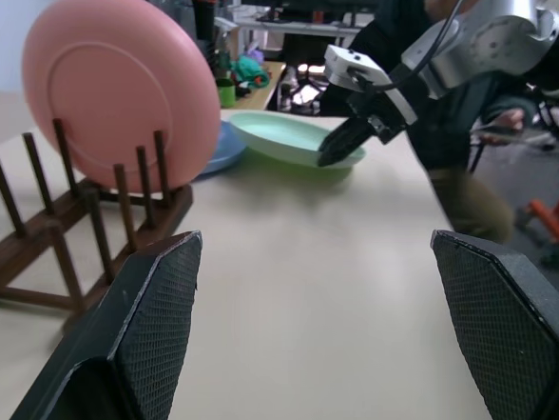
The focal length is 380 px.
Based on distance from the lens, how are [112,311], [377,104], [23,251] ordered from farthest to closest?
[377,104]
[23,251]
[112,311]

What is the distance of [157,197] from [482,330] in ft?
1.107

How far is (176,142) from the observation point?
34.0 centimetres

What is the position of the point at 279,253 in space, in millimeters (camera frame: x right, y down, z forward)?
(1, 38, 325)

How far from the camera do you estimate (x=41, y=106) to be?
33.4 cm

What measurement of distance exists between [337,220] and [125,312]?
1.082 feet

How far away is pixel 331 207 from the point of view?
404 mm

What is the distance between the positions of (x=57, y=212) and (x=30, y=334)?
0.427ft

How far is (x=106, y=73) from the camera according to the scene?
1.035 ft

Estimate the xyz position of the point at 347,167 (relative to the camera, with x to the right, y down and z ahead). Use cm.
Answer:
(8.8, -5.5, 48.7)

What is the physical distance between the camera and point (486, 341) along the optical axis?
0.075 meters

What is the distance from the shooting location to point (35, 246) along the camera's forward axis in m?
0.309

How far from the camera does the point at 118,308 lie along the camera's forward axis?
6.4cm

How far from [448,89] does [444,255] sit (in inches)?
14.01

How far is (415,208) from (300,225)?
5.58 inches

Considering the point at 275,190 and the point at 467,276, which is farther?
the point at 275,190

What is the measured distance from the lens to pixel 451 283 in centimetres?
9.4

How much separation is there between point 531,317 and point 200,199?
34.8 cm

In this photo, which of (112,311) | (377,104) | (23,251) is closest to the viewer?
(112,311)

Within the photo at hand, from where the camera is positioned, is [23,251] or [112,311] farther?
[23,251]

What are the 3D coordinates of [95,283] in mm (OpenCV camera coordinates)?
(-135, 54, 277)

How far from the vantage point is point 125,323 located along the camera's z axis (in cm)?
6.2
